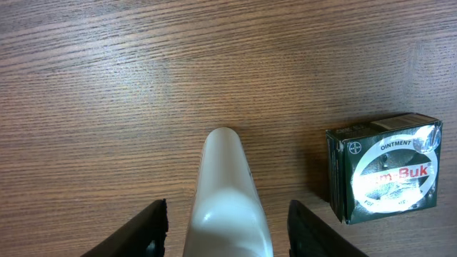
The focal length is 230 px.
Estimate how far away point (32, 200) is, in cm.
17.9
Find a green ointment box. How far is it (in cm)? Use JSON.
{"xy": [384, 150], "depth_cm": 14.3}
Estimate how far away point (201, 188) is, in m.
0.088
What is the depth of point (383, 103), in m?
0.165
